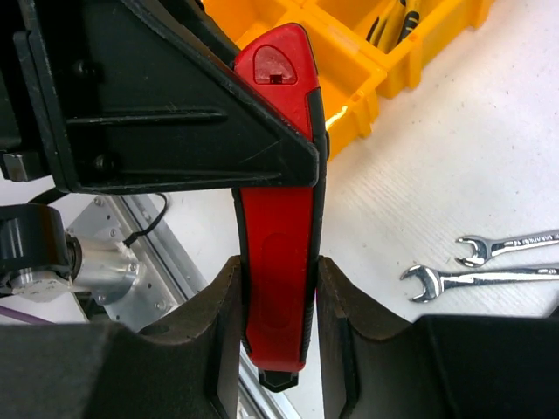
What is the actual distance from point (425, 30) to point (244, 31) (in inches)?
9.69

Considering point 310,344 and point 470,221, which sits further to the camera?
point 310,344

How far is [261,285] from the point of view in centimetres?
13.3

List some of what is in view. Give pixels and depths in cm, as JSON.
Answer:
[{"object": "red-handled knife", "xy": [278, 262], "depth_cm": 12.9}]

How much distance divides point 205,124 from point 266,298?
7.0 cm

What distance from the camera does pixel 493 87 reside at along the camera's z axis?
0.336 m

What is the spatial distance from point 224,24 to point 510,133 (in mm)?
344

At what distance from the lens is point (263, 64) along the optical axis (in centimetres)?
10.6

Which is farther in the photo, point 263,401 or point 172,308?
point 172,308

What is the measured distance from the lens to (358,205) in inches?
14.12

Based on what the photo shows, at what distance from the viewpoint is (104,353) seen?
0.035 m

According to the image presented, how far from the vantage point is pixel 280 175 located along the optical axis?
112 millimetres

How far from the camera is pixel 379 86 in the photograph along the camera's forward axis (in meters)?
0.353

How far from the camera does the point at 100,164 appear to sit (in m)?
0.113

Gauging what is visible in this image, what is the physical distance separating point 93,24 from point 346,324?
109 mm

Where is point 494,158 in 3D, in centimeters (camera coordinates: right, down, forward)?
(20.0, -5.1, 32.3)

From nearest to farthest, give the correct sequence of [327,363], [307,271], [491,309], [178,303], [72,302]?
[327,363], [307,271], [491,309], [178,303], [72,302]

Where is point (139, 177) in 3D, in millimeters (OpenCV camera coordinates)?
(-49, -12, 116)
